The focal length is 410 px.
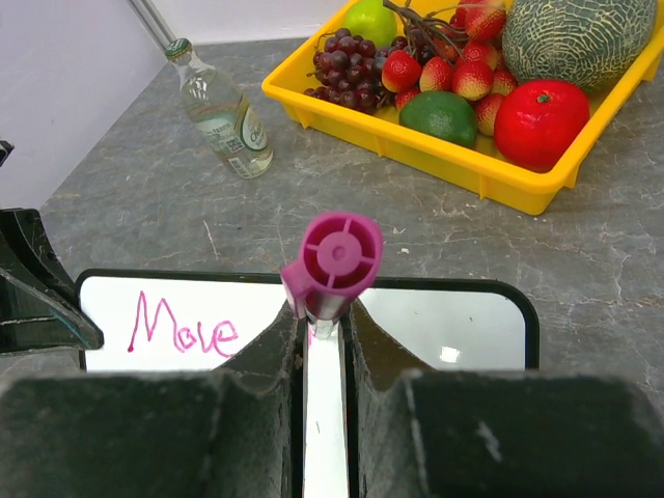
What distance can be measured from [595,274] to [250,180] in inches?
14.95

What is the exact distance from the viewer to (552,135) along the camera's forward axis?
32.8cm

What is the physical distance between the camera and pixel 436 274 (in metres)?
0.36

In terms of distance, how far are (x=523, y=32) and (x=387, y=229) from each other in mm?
212

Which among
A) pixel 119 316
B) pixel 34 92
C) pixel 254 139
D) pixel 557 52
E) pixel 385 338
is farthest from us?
pixel 34 92

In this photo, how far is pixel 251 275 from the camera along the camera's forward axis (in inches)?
9.21

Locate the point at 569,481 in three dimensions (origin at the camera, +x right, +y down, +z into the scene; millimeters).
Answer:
(17, 17, 29)

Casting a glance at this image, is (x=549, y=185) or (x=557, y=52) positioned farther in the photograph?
(x=557, y=52)

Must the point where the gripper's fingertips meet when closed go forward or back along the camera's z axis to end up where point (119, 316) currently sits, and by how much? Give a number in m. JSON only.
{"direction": "forward", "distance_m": 0.124}

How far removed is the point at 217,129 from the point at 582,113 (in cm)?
34.9

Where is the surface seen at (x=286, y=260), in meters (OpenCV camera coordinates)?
(-0.045, 0.012, 0.420)

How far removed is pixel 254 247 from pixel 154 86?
493 mm

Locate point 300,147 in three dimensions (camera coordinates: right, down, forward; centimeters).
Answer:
(-3.8, -12.8, 51.2)

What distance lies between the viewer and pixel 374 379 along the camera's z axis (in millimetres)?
75

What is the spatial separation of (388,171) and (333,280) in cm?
38.5

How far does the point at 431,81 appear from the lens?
0.41m

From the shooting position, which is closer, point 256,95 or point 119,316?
point 119,316

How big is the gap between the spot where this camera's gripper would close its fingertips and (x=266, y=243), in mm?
303

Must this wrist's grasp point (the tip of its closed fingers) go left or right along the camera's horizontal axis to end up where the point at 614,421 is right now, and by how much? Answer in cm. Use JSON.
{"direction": "right", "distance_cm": 2.5}

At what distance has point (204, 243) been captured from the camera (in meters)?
0.48

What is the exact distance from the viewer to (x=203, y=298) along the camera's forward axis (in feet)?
0.81

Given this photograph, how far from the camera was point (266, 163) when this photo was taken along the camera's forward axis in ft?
1.65

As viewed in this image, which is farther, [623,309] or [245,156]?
[245,156]

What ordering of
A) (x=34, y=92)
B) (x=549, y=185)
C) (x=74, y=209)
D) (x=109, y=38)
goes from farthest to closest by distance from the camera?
(x=109, y=38) → (x=34, y=92) → (x=74, y=209) → (x=549, y=185)

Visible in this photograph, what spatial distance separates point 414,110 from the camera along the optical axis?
39.2cm

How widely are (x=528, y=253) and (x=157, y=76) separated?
2.423ft

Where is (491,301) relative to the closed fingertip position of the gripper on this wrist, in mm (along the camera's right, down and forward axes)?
(74, 5, 31)
